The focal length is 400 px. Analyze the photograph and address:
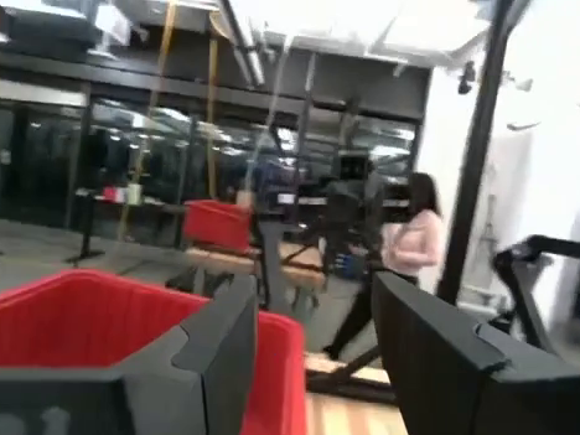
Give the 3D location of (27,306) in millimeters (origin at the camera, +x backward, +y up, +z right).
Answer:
(-591, -135, -396)

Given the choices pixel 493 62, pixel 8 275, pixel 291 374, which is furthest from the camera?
pixel 8 275

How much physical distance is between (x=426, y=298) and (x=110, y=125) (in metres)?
5.782

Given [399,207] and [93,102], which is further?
[93,102]

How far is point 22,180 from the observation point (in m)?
5.231

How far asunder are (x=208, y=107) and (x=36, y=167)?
2437mm

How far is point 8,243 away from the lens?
15.210 ft

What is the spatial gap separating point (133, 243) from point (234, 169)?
5.335 feet

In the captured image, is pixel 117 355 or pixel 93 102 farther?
pixel 93 102

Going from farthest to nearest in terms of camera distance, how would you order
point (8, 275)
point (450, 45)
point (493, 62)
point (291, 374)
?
point (450, 45)
point (8, 275)
point (493, 62)
point (291, 374)

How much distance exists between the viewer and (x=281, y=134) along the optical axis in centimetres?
526.6

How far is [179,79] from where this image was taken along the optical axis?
5.188 metres

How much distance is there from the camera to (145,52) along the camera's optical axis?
5175 millimetres

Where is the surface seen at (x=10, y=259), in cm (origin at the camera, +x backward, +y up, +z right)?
(-413.9, -44.6, -295.9)

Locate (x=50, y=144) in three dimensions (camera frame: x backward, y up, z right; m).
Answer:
(-5.211, 0.966, -3.171)

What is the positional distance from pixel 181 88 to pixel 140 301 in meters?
4.935

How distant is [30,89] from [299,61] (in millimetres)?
3536

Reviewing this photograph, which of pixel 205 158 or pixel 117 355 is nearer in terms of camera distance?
pixel 117 355

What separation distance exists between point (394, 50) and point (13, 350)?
16.569 feet

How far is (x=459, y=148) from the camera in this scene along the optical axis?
4.934m

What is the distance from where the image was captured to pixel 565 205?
4.416 m

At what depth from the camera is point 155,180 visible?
203.98 inches

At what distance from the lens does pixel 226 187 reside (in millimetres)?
5134
